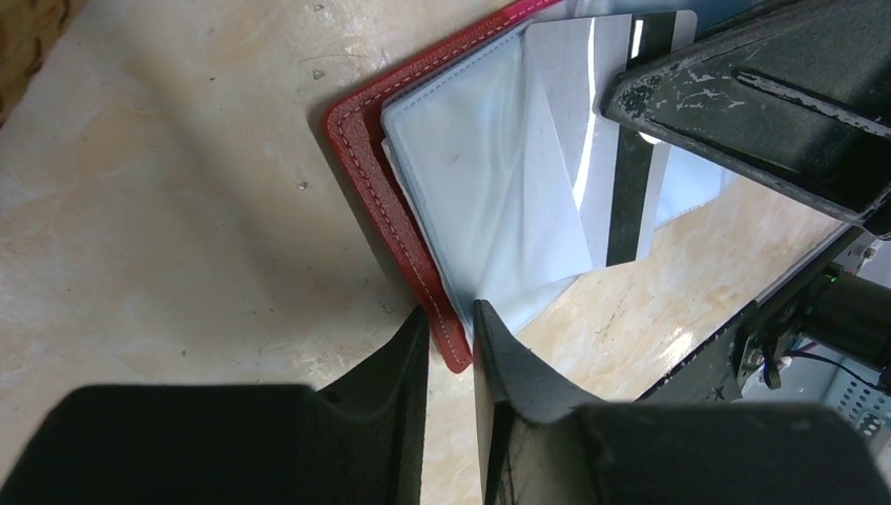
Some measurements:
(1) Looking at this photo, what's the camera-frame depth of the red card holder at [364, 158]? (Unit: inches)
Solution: 4 inches
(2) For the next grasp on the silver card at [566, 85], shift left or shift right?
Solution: right
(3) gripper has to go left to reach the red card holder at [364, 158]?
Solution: yep
